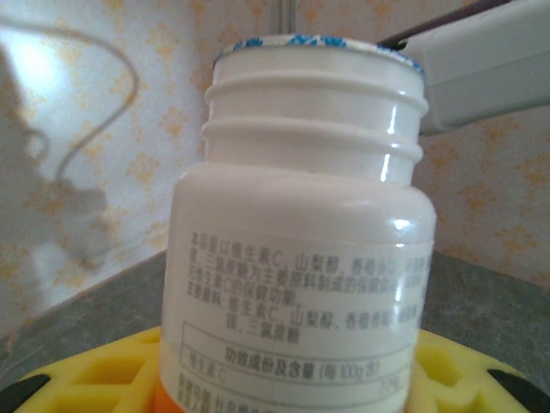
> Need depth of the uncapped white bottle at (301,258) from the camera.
~4.8cm
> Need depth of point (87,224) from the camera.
~50.1cm
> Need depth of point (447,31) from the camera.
~17.5cm
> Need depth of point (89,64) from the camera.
~44.5cm
